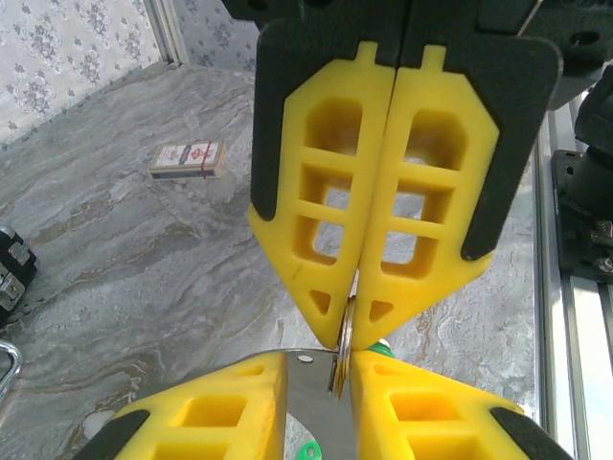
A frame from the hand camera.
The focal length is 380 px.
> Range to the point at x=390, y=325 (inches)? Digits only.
3.4
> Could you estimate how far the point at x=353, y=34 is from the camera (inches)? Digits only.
2.6
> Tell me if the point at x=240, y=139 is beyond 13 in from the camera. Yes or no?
Yes
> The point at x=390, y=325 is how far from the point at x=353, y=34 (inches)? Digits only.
2.4
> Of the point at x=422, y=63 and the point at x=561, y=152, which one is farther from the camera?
point at x=561, y=152
